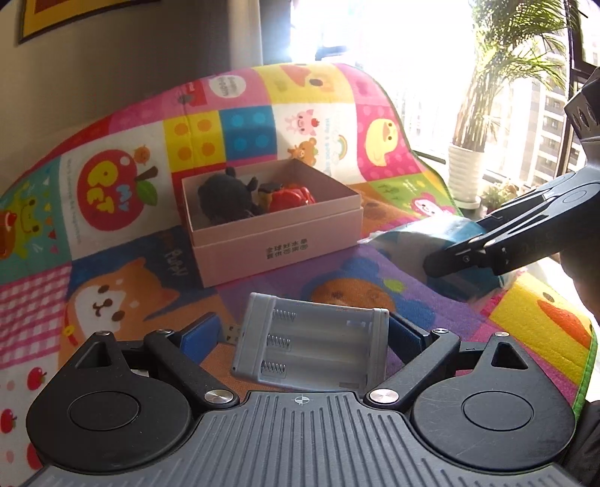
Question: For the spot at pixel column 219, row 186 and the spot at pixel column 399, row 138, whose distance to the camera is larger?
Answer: spot at pixel column 399, row 138

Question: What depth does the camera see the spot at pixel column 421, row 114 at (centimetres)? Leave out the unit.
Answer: 193.1

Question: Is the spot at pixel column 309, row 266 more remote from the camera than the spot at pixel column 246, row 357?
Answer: yes

